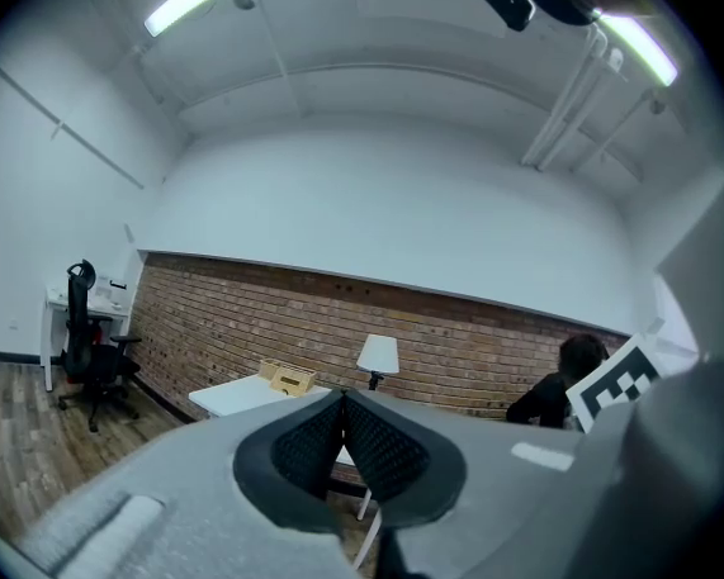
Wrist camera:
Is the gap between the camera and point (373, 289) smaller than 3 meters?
Yes.
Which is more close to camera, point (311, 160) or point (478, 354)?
Point (478, 354).
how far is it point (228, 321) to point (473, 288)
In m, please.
1.7 meters.
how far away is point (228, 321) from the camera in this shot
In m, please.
1.2 meters.
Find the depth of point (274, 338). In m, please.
1.2 meters.
